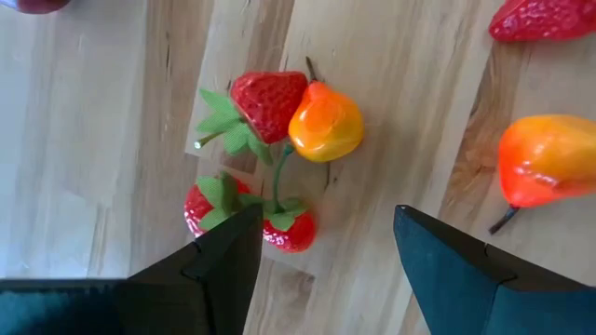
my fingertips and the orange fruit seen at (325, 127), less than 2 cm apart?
No
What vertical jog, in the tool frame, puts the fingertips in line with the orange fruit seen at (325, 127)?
Up 3.1 cm
